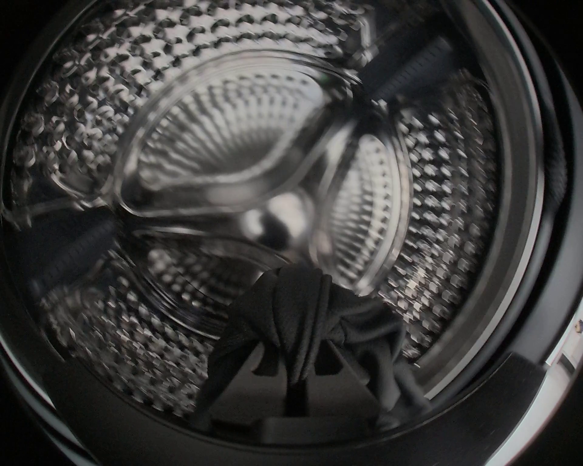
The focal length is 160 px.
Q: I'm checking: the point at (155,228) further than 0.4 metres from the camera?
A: No
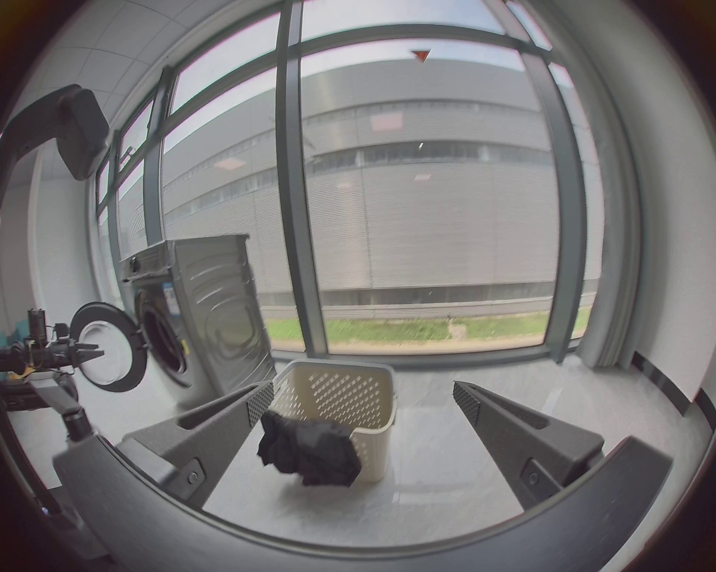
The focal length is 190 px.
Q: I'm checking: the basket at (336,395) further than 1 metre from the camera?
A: No
